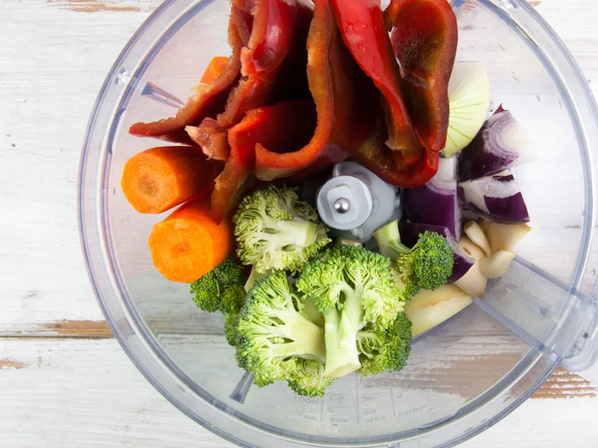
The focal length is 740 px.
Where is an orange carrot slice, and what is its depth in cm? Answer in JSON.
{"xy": [165, 177], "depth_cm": 26.9}
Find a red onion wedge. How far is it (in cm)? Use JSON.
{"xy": [437, 200], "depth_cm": 31.6}
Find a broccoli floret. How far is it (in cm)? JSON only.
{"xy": [350, 300], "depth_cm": 29.5}
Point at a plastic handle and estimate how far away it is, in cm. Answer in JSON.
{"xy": [596, 340], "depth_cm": 29.5}
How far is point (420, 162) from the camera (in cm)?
28.8
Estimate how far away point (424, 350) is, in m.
0.337
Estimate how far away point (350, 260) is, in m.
0.292
